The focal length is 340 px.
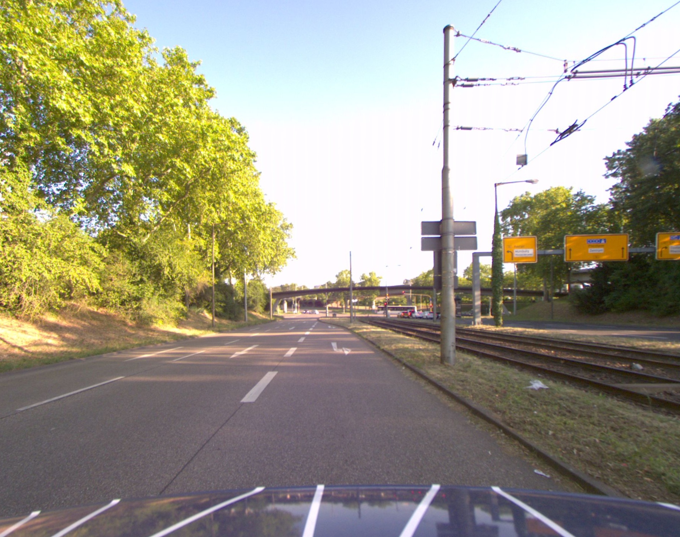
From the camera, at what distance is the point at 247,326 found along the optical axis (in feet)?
126

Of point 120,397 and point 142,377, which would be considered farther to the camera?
point 142,377

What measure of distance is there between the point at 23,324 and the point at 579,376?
21220mm

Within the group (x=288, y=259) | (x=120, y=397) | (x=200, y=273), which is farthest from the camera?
(x=288, y=259)

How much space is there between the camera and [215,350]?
594 inches

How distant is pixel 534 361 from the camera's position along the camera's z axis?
10527 millimetres

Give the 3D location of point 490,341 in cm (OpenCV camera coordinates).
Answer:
(738, 366, 1698)

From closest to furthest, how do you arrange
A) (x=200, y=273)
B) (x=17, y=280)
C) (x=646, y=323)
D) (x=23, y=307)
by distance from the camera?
(x=17, y=280) → (x=23, y=307) → (x=200, y=273) → (x=646, y=323)

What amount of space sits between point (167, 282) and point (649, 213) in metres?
43.6

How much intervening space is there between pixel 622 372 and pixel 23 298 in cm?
2127

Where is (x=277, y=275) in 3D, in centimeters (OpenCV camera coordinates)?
(-1442, 183, 7662)

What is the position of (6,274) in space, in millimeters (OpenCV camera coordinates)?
(-15085, 270, 14586)

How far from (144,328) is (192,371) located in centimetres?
1563

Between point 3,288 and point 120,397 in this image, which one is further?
point 3,288

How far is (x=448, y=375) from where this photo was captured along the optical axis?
7.53 metres

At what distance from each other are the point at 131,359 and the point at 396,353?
10279 mm

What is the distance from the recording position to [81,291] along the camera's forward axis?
1475 cm

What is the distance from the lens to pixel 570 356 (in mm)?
11770

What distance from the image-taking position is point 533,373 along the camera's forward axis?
27.2 feet

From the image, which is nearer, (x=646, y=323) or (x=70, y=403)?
(x=70, y=403)

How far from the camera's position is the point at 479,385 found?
6.45 metres

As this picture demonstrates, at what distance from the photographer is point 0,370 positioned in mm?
9378

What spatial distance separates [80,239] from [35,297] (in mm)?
3198
